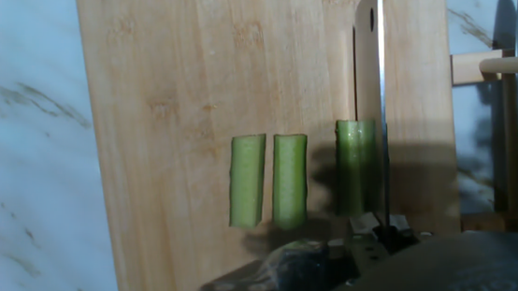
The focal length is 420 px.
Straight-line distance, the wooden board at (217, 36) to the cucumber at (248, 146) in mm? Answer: Just about 73 millimeters.
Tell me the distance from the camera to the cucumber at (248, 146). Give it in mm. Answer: Looks like 273 millimeters.
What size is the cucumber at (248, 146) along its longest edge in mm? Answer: It measures roughly 60 millimeters.
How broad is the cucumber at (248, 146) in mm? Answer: Looks like 21 millimeters.
